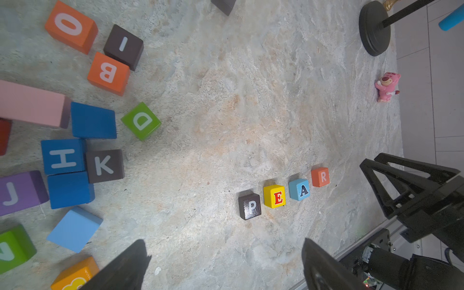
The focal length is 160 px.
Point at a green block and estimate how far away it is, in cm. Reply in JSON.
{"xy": [141, 120], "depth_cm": 17.7}
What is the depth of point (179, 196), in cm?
20.8
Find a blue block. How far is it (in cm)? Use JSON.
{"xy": [73, 232], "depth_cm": 15.3}
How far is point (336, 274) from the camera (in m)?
0.067
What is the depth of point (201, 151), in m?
0.220
